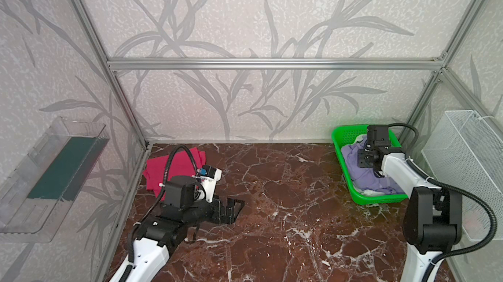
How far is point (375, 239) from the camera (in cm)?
94.1
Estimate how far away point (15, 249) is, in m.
0.633
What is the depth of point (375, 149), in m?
0.781
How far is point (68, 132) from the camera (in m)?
0.799
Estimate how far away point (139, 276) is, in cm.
47.1
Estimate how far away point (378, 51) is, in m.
0.967
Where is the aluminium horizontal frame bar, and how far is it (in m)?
(406, 63), 0.968 m
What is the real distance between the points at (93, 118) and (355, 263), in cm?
101.6
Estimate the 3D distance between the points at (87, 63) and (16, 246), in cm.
58.9
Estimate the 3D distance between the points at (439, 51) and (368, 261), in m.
0.780
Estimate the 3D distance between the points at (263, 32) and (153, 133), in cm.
68.1
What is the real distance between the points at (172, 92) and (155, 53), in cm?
16.3
